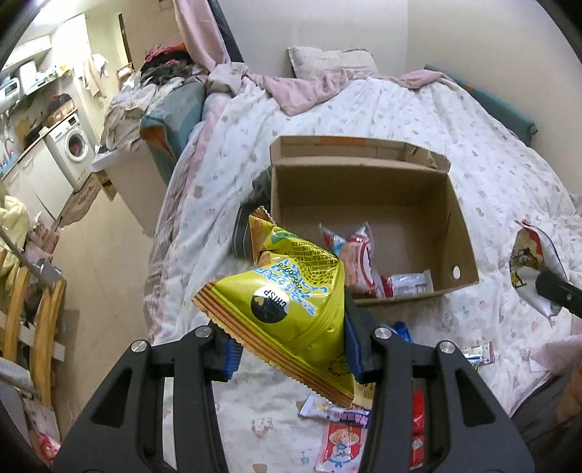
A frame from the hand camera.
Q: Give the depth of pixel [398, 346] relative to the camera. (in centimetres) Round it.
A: About 7 centimetres.
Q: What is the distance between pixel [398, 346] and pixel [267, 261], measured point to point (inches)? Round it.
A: ~3 inches
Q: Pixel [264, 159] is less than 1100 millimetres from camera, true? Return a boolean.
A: True
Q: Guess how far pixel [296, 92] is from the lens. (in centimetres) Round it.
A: Close to 77 centimetres.
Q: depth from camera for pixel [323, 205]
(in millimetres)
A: Maybe 385 millimetres.
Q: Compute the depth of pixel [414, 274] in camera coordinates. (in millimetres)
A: It's 315 millimetres away.
